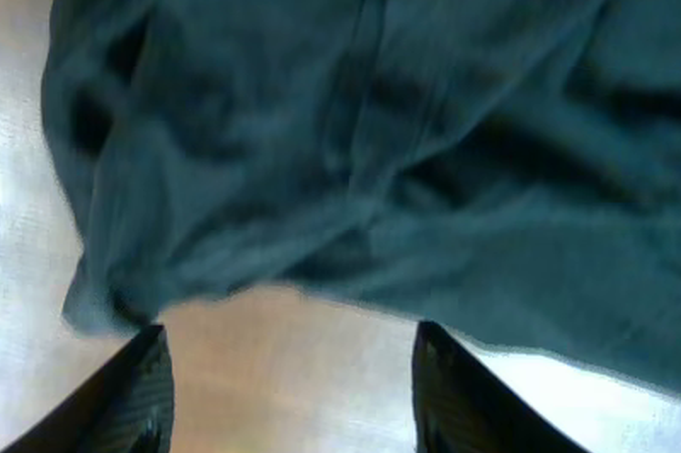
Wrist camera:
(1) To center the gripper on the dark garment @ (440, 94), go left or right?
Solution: right
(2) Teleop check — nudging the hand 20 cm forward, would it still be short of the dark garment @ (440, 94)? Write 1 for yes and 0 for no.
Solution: 0
